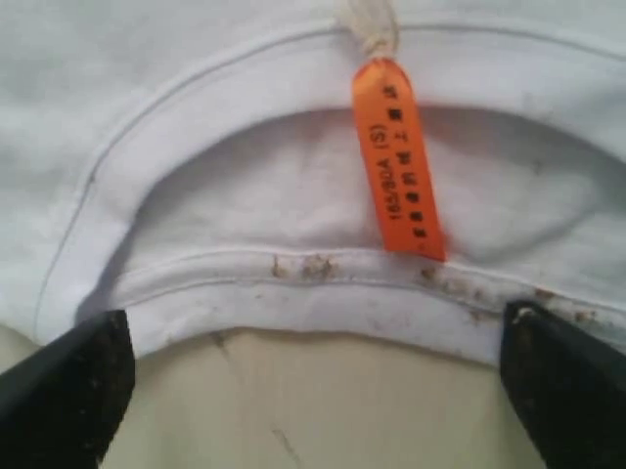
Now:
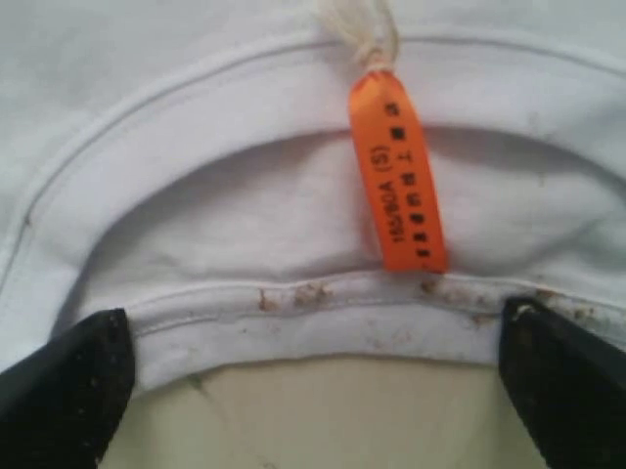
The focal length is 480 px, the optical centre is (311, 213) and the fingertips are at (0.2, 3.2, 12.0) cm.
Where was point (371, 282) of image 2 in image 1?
[374, 261]
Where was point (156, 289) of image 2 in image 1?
[189, 249]
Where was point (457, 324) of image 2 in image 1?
[456, 318]
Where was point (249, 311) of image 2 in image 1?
[264, 276]
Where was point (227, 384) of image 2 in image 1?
[244, 346]
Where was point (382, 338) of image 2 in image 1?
[382, 320]
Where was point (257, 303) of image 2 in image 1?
[271, 269]
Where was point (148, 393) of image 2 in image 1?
[175, 344]
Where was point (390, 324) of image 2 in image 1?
[391, 308]
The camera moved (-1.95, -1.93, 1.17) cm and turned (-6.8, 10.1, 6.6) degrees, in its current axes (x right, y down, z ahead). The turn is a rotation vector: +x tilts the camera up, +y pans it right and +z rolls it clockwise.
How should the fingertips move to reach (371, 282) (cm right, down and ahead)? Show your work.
Same point in image 1: (374, 261)
Lens distortion: small
With the camera's turn undone = (374, 261) rotated by (6.8, -10.1, -6.6) degrees = (291, 201)
Disparity in y = 201 - 282 = -81 px
Pixels from centre = 201 - 213 = -12 px
Depth = (focal length * move down - pixels from centre * move ahead) / disparity = (480 * (-1.93) - (-12) * 1.17) / (-81) = (-926.4 - (-14.04)) / (-81) = -912.36 / (-81) = 11.3 cm
Right of the camera = (x - centre x) * depth / focal length = (371 - 311) * 11.3 / 480 = 1.4 cm
Down from the camera = (y - centre y) * depth / focal length = (282 - 213) * 11.3 / 480 = 1.6 cm
Offset = (right, down, depth) - fingertips = (1.4, 1.6, 11.3) - (0.2, 3.2, 12.0) = (1.2, -1.6, -0.7) cm
Between the fingers? maybe
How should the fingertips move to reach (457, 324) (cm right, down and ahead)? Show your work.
Same point in image 1: (456, 318)
Lens distortion: small
With the camera's turn undone = (456, 318) rotated by (6.8, -10.1, -6.6) degrees = (373, 245)
Disparity in x = 373 - 457 = -84 px
Pixels from centre = 373 - 311 = 62 px
Depth = (focal length * move right - pixels from centre * move ahead) / disparity = (480 * (-1.95) - 62 * 1.17) / (-84) = (-936 - 72.54) / (-84) = -1008.54 / (-84) = 12.0 cm
Right of the camera = (x - centre x) * depth / focal length = (457 - 311) * 12.0 / 480 = 3.6 cm
Down from the camera = (y - centre y) * depth / focal length = (324 - 213) * 12.0 / 480 = 2.8 cm
Offset = (right, down, depth) - fingertips = (3.6, 2.8, 12.0) - (0.2, 3.2, 12.0) = (3.4, -0.4, 0.0) cm
Between the fingers? maybe
